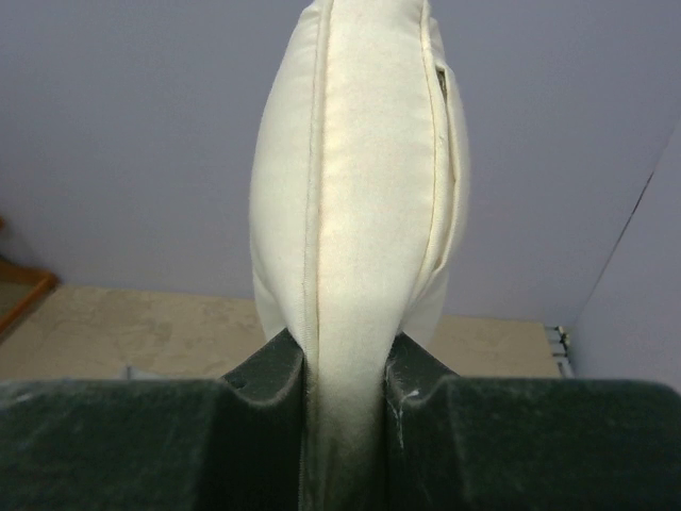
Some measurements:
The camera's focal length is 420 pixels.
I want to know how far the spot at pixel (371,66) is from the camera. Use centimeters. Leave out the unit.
12.1
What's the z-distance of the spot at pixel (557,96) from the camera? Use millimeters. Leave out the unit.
507
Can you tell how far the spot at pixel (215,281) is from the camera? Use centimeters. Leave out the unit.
79.0
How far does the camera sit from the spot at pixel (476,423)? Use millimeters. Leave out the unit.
33
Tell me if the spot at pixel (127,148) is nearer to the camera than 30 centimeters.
No.
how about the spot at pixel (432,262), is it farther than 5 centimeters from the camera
Yes.
